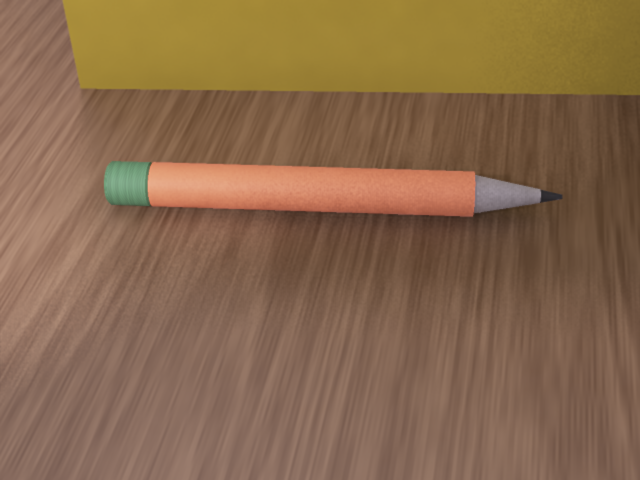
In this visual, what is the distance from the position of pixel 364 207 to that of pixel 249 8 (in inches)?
3.61

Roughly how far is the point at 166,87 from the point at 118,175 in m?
0.072

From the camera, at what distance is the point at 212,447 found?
0.262 metres

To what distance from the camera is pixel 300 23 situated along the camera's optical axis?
0.368 m

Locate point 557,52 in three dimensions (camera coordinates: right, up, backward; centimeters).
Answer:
(8.6, 6.8, -37.0)

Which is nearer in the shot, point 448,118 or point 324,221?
point 324,221

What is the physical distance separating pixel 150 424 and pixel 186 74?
16.1cm

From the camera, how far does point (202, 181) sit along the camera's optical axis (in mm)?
325

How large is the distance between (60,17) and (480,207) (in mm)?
212

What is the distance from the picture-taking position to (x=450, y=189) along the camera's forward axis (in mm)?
320

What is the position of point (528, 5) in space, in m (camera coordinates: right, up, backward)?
(0.073, 0.082, -0.359)

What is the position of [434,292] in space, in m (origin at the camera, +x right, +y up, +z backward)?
(0.034, -0.015, -0.303)

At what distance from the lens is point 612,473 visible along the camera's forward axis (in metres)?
0.253

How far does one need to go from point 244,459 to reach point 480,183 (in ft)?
0.388

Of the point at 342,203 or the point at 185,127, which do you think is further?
the point at 185,127

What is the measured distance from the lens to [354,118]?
372 millimetres

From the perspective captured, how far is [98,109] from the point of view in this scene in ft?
1.249

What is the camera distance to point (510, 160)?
0.351 m

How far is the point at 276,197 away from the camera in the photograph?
32.4cm

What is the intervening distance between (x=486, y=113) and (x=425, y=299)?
100 millimetres
